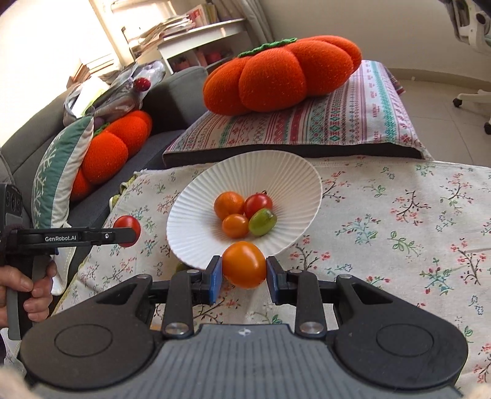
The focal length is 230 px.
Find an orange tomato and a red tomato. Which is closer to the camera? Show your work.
Orange tomato: pixel (242, 261), depth: about 13.5 cm
Red tomato: pixel (258, 201), depth: about 29.0 cm
Compare the depths: 13.5 < 29.0
Closer: orange tomato
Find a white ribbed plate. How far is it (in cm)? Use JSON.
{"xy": [288, 178], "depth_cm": 31.5}
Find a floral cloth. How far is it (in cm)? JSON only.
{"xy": [408, 226], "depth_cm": 21.9}
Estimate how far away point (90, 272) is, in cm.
36.5
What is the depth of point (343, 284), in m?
0.08
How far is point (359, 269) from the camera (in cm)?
21.3
